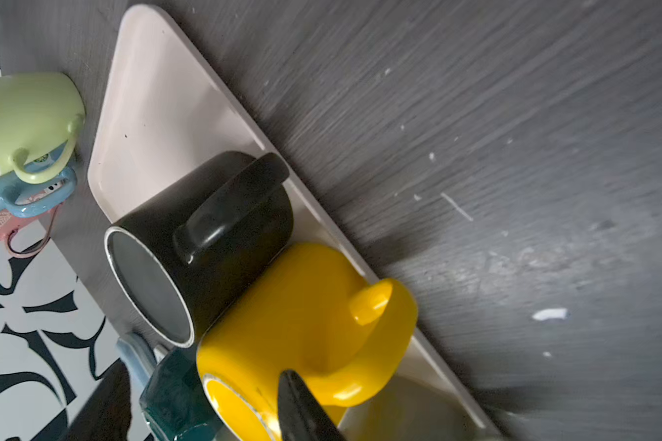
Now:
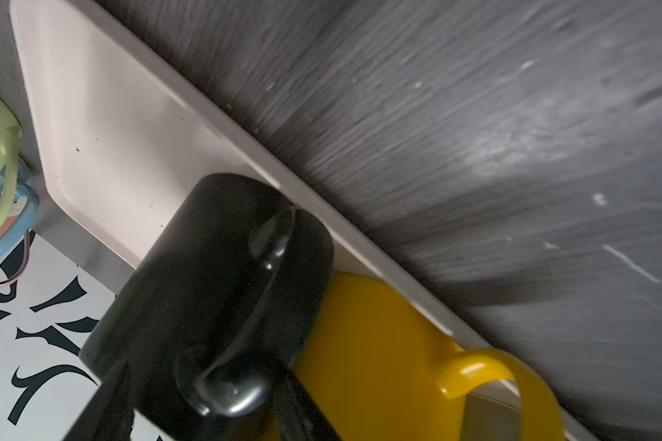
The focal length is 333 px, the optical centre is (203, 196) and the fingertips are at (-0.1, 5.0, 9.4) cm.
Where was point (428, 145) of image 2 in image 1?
[350, 121]
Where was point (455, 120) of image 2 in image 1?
[363, 103]
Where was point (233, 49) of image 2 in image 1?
[248, 58]
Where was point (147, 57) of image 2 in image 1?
[201, 59]
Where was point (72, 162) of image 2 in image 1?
[116, 149]
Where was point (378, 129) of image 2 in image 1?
[323, 113]
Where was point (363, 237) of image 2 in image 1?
[314, 198]
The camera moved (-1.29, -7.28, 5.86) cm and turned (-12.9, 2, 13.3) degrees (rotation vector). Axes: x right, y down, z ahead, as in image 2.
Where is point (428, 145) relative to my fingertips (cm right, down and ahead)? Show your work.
Same point in image 1: (350, 121)
Lens distortion: small
Without the rotation = (350, 121) rotated by (12.9, -2, -13.3) degrees = (317, 5)
Shift in y = 5 - 145 = -140 px
Pixels from centre = 5 - 196 = -191 px
Depth = (focal length × move down - pixels from centre × move ahead) / shift = (333 × (-7.28) - (-191) × 5.86) / (-140) = (-2424.24 - (-1119.26)) / (-140) = -1304.98 / (-140) = 9.3 cm
Right of the camera = (x - centre x) × depth / focal length = (428 - 203) × 9.3 / 333 = 6.3 cm
Down from the camera = (y - centre y) × depth / focal length = (145 - 196) × 9.3 / 333 = -1.4 cm
From the fingertips = (right, down, depth) - fingertips = (6.3, -1.4, 9.3) - (-0.1, 5.0, 9.4) = (6.4, -6.4, -0.1) cm
Between the fingers? no
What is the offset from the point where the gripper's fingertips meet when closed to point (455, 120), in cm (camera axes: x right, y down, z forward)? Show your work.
Same point in image 1: (363, 103)
Lens distortion: small
Without the rotation = (363, 103) rotated by (12.9, -2, -13.3) degrees = (328, -20)
Shift in y = -20 - 120 = -140 px
Pixels from centre = -20 - 196 = -216 px
Depth = (focal length × move down - pixels from centre × move ahead) / shift = (333 × (-7.28) - (-216) × 5.86) / (-140) = (-2424.24 - (-1265.76)) / (-140) = -1158.48 / (-140) = 8.3 cm
Right of the camera = (x - centre x) × depth / focal length = (455 - 203) × 8.3 / 333 = 6.3 cm
Down from the camera = (y - centre y) × depth / focal length = (120 - 196) × 8.3 / 333 = -1.9 cm
From the fingertips = (right, down, depth) - fingertips = (6.3, -1.9, 8.3) - (-0.1, 5.0, 9.4) = (6.4, -6.9, -1.1) cm
Between the fingers? no
